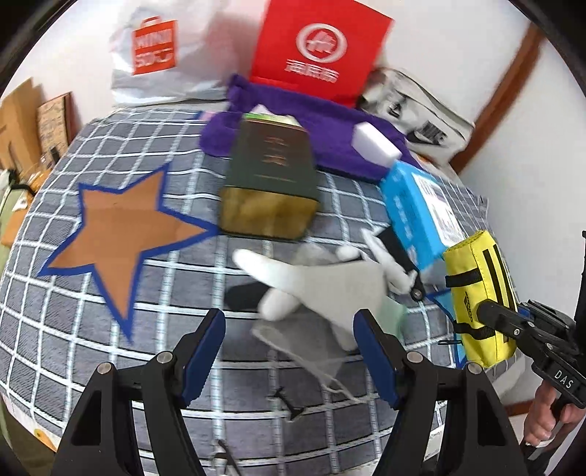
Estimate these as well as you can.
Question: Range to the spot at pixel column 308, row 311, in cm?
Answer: Looks like 18.4 cm.

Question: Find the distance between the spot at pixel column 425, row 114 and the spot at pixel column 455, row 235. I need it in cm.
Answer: It comes to 35.0 cm.

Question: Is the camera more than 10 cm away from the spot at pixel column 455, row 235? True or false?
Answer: true

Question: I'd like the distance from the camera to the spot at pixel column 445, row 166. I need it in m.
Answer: It's about 0.517 m away.

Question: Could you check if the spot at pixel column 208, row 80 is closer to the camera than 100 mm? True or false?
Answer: false

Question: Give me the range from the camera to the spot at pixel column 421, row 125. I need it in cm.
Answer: Estimated at 38.8 cm.

